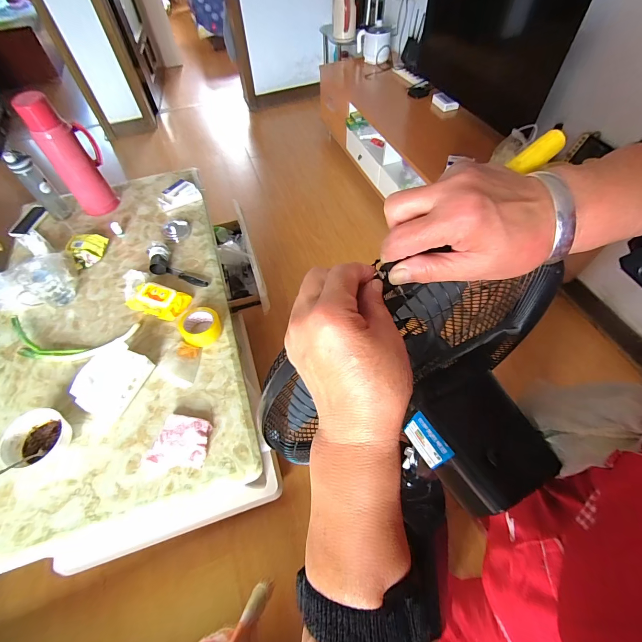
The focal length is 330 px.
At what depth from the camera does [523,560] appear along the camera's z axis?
1.144 ft

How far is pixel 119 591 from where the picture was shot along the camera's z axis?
1.004 m

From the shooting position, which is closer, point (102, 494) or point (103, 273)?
point (102, 494)

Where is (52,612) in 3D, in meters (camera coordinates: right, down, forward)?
(-0.786, 0.855, 0.963)

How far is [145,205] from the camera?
1.274 metres

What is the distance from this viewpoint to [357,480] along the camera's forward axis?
18.2 cm

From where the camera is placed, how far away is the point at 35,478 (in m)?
0.734

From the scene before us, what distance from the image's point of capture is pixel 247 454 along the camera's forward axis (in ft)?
2.470

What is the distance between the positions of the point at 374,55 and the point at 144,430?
90.73 inches

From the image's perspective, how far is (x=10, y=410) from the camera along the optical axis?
0.832 meters

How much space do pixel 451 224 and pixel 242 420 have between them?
2.348 feet

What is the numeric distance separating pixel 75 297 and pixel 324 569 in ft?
3.840

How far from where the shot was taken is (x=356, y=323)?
0.192 metres

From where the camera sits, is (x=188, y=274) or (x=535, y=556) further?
(x=188, y=274)

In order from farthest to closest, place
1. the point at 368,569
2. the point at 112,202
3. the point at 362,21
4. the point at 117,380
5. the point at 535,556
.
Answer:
the point at 362,21 > the point at 112,202 > the point at 117,380 > the point at 535,556 > the point at 368,569

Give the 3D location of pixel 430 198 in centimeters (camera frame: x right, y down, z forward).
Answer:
(7.2, -8.1, 21.7)

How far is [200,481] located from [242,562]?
1.661 ft

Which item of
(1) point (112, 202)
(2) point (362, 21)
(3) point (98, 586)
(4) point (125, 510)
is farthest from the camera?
(2) point (362, 21)

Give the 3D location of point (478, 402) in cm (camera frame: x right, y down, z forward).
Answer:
(17.3, 9.0, 36.1)

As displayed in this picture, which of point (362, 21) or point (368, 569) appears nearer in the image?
point (368, 569)

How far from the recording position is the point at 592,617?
0.629 feet

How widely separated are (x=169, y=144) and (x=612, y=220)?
9.361 feet

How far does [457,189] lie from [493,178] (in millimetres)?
33
